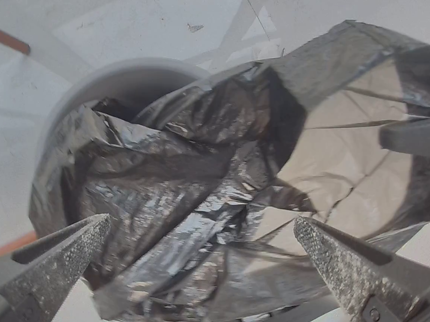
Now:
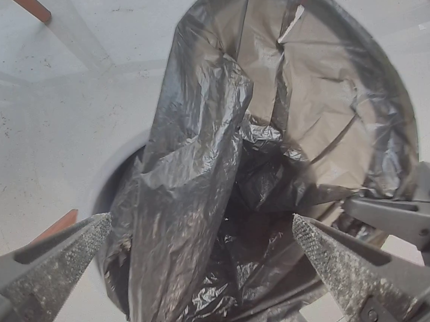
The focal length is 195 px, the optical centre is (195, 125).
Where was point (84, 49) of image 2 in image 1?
[61, 64]
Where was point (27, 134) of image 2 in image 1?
[28, 147]
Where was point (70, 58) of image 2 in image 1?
[51, 75]
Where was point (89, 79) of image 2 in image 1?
[69, 88]
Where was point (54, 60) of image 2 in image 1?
[39, 80]
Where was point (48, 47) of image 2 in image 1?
[33, 70]
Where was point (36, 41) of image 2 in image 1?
[22, 69]
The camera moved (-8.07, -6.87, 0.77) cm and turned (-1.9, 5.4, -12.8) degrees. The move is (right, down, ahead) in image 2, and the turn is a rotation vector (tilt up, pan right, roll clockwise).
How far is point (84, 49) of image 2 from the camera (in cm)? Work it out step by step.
Match in image 1: (61, 64)
Lens distortion: too large to triangulate
Depth ≈ 32.9 cm
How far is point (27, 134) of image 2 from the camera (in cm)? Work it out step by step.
Match in image 1: (28, 147)
Lens distortion: too large to triangulate
Depth ≈ 31.1 cm
